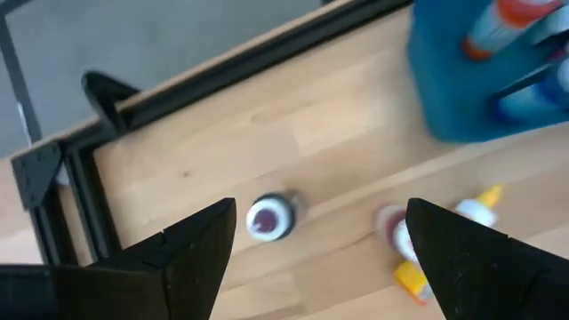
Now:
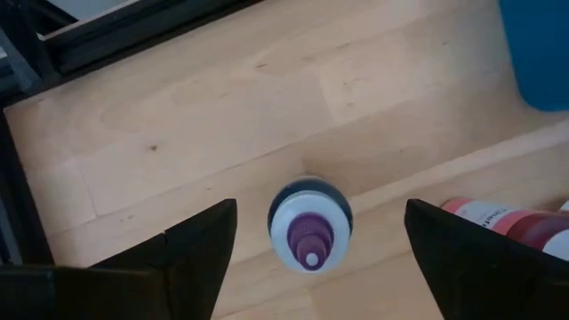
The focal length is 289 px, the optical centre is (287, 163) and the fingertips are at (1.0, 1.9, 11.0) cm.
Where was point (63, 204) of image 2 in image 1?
[129, 213]
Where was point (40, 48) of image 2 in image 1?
[118, 115]
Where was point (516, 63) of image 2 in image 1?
[426, 110]
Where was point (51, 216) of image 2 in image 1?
[121, 221]
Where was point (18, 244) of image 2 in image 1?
[103, 238]
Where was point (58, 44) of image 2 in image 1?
[128, 112]
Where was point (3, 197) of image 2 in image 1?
[95, 208]
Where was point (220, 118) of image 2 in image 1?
[228, 154]
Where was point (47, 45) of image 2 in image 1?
[122, 113]
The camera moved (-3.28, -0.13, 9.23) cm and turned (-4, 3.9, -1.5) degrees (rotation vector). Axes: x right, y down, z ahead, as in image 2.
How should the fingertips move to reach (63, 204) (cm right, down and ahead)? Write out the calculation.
Same point in image 1: (129, 213)
Lens distortion: small
Without the rotation = (129, 213) rotated by (4, -3.9, 1.5) degrees = (103, 190)
Parallax in x = 103 − 63 = 40 px
Pixels from centre = 103 − 287 = -184 px
Depth = (focal length × move right − pixels from centre × move ahead) / parallax = (289 × (-3.28) − (-184) × 9.23) / 40 = (-947.92 − (-1698.32)) / 40 = 750.4 / 40 = 18.8 cm
Right of the camera ≈ -14.8 cm
Down from the camera ≈ 2.8 cm
From the fingertips = (right, down, depth) − fingertips = (-14.8, 2.8, 18.8) − (1.0, 1.9, 11.0) = (-15.8, 0.9, 7.8) cm
Would the fingertips close on that exact spot? no
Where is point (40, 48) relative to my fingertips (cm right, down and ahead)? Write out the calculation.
Same point in image 1: (118, 115)
Lens distortion: small
Without the rotation = (118, 115) rotated by (4, -3.9, 1.5) degrees = (89, 86)
Parallax in x = 89 − 40 = 49 px
Pixels from centre = 89 − 287 = -198 px
Depth = (focal length × move right − pixels from centre × move ahead) / parallax = (289 × (-3.28) − (-198) × 9.23) / 49 = (-947.92 − (-1827.54)) / 49 = 879.62 / 49 = 18.0 cm
Right of the camera ≈ -15.6 cm
Down from the camera ≈ -7.2 cm
From the fingertips = (right, down, depth) − fingertips = (-15.6, -7.2, 18.0) − (1.0, 1.9, 11.0) = (-16.6, -9.1, 7.0) cm
Would the fingertips close on that exact spot? no
